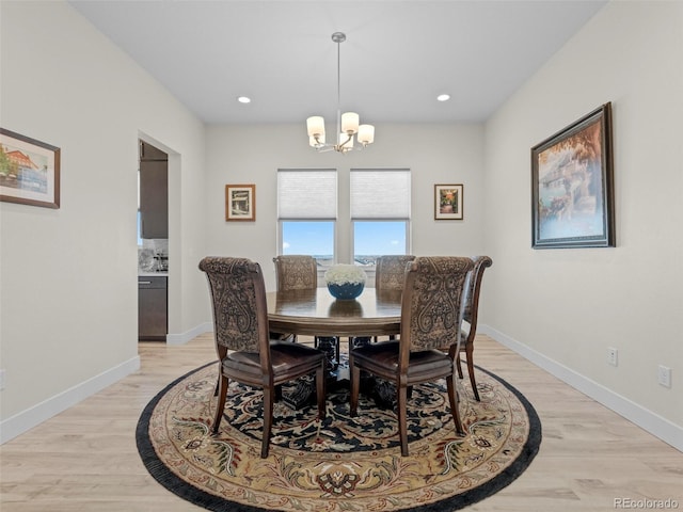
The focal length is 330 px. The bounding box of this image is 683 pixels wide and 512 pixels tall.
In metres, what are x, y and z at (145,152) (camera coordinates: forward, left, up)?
(4.15, 2.45, 1.30)

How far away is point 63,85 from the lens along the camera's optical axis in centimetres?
232

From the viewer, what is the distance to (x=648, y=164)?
6.72 feet

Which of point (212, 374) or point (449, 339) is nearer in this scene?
point (449, 339)

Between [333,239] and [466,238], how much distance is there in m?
1.82

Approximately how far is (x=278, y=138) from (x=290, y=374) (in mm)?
3547

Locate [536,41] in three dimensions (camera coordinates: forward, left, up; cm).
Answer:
(275, -162, 178)

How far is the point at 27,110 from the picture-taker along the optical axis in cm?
206

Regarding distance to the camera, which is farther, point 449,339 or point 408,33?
point 408,33

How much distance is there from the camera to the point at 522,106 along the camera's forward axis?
3.53m

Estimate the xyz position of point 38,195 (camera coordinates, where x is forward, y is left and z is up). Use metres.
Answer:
(2.12, 1.93, 0.38)

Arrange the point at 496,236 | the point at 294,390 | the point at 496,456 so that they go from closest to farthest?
1. the point at 496,456
2. the point at 294,390
3. the point at 496,236

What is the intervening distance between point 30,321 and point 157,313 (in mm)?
1950

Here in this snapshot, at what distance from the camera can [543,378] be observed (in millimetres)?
2869

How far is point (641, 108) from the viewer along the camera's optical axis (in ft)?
6.84

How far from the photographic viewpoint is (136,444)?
1.86m

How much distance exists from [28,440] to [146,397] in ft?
2.21

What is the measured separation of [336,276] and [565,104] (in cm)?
246

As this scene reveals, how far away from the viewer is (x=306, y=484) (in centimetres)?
154

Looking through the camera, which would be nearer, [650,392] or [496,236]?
[650,392]

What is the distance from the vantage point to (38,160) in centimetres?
213

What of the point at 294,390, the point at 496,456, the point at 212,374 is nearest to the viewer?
the point at 496,456

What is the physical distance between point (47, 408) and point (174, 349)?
1.58 m
